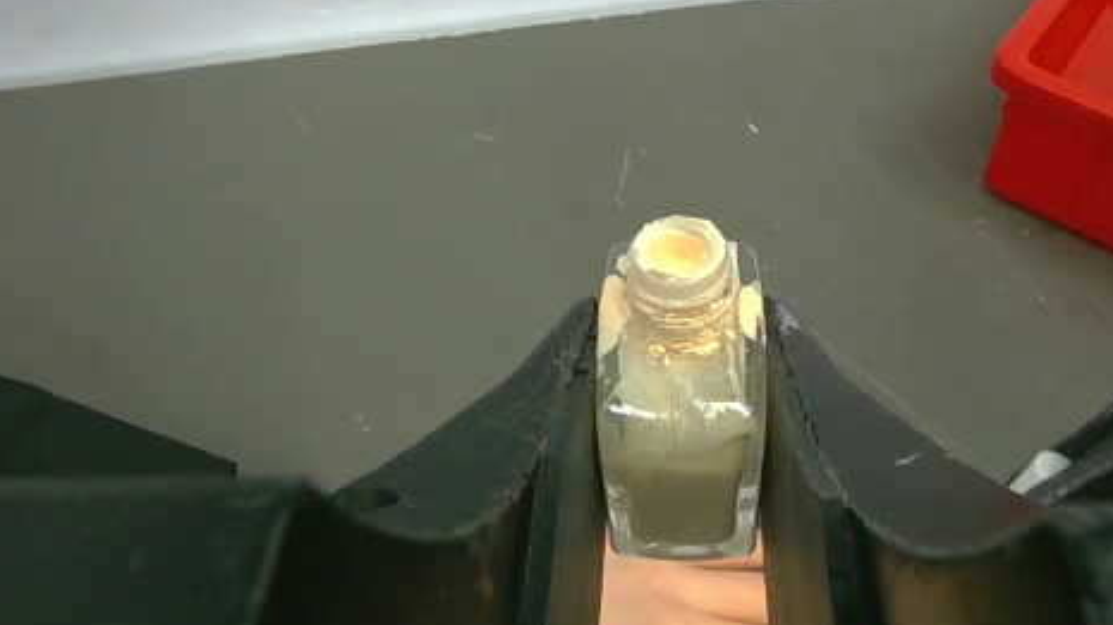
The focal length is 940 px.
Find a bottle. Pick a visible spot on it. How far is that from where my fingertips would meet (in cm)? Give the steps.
Where the fingertips would meet: pixel (683, 323), depth ≈ 14.9 cm
Bottle: pixel (678, 319), depth ≈ 10.9 cm
Forward = object depth - fingertip depth = 10.9 - 14.9 = -4.0 cm
Right of the fingertips ≈ -0.1 cm
Down from the fingertips ≈ -0.6 cm
Distance = sqrt(forward^2 + right^2 + down^2) = sqrt((-4.0)^2 + (-0.1)^2 + (-0.6)^2) = 4.0 cm
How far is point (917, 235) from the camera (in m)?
0.441
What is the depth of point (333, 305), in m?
0.375
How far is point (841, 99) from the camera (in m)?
0.516
